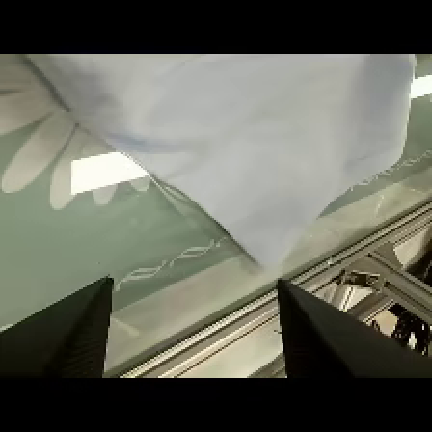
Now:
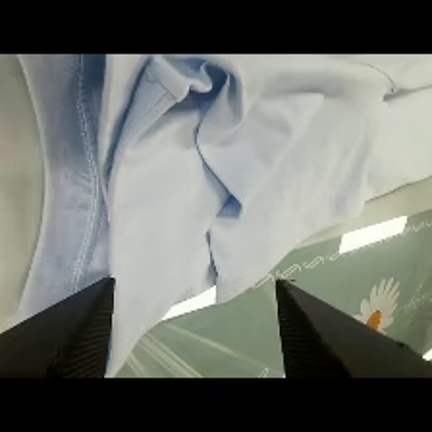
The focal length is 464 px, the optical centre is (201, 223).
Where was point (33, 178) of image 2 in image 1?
out of view
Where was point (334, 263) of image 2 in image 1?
out of view
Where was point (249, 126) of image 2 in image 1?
out of view
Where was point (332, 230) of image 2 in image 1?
out of view
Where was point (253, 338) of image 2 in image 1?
out of view
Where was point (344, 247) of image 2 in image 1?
out of view
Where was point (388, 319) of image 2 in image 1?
out of view
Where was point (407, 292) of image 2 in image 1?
out of view
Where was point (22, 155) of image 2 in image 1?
out of view
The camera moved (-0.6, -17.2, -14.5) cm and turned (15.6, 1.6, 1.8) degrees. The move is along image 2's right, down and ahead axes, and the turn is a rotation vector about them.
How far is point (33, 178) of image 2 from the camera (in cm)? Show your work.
Same point in image 1: out of view, so can't triangulate
Estimated depth ≈ 20.4 cm
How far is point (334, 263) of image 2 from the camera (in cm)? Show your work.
Same point in image 1: out of view, so can't triangulate
Estimated depth ≈ 42.2 cm
